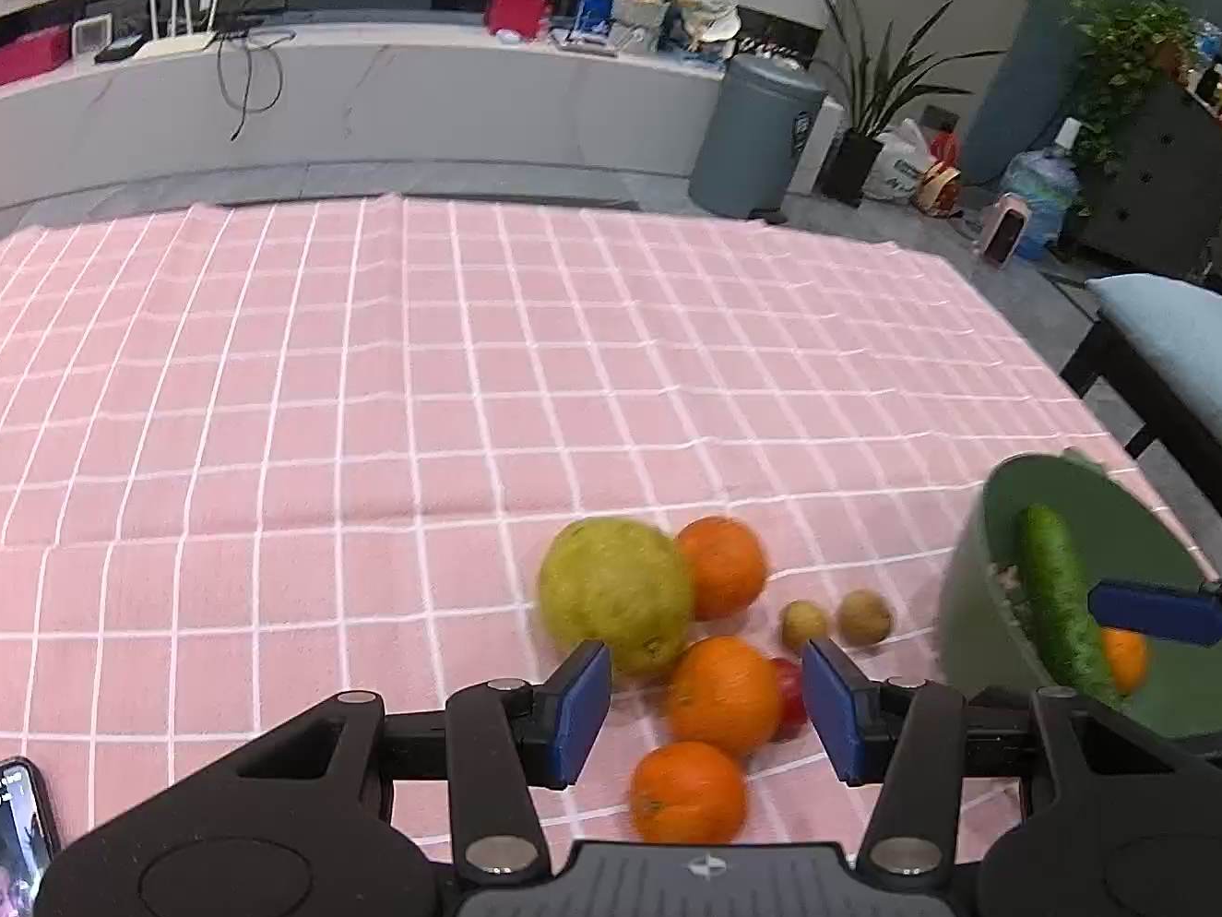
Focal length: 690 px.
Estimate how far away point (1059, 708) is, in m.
0.085
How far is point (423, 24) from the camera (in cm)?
133.7
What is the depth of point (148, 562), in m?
0.227
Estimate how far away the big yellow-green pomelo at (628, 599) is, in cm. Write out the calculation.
Physical span ≈ 5.9 cm
Endpoints: (543, 559), (689, 628)
Apparent span = √((689 − 543)² + (628 − 559)²) = 161 px
Depth = focal length × physical span / apparent span = 690 × 5.9 / 161 = 25.3 cm
